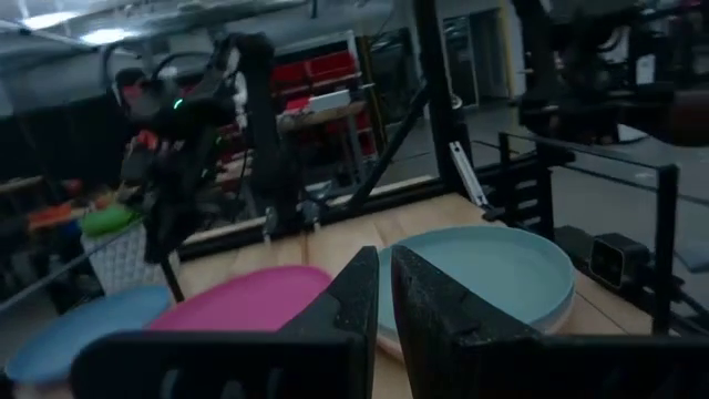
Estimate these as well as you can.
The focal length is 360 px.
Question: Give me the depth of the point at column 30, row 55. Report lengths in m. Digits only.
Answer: 3.860

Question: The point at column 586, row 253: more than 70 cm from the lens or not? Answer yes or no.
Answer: no

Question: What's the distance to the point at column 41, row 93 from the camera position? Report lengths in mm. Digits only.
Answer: 3920

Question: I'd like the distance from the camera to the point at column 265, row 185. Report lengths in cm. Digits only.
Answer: 73.3

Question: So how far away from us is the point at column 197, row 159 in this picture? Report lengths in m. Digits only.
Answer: 0.495

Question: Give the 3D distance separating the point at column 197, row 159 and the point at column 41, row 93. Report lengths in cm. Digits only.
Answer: 486.8

